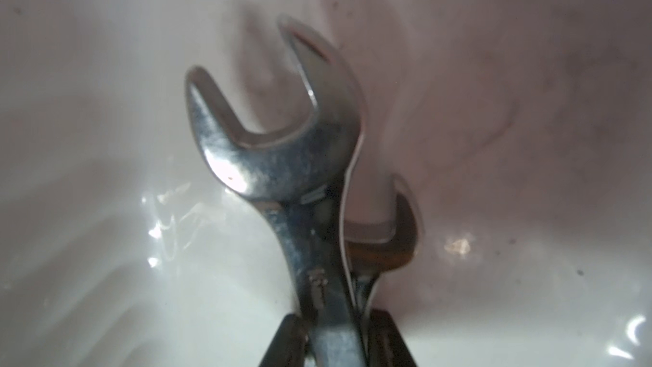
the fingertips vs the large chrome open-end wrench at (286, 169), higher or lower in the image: lower
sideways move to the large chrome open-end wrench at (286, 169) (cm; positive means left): 1.0
